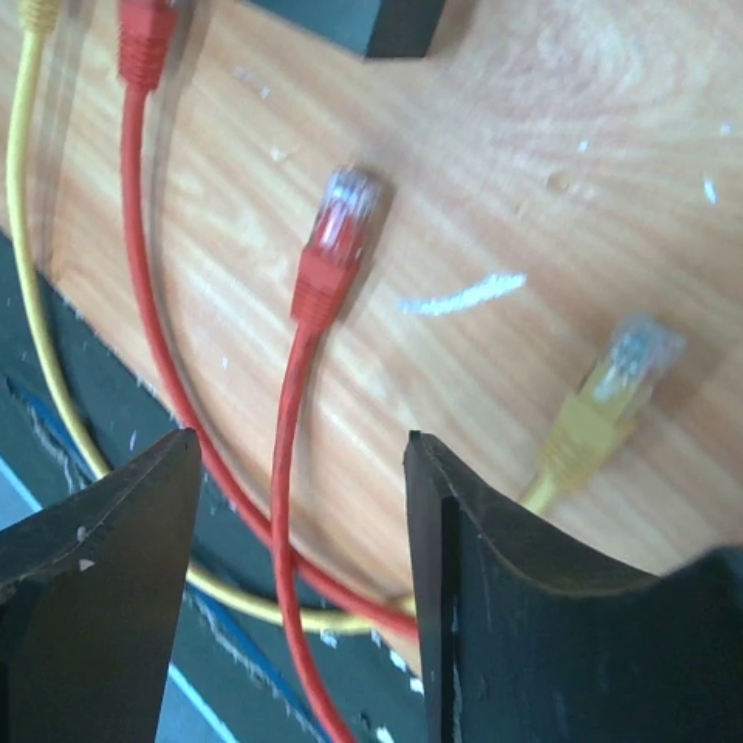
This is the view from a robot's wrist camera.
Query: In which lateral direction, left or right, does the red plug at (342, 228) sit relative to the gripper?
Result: Right.
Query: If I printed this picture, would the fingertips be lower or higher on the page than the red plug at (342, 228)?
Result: Lower.
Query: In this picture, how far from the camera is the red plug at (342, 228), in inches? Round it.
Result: About 6 inches.
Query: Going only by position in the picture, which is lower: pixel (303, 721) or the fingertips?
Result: Pixel (303, 721).
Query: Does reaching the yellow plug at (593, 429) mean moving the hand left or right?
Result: Right.
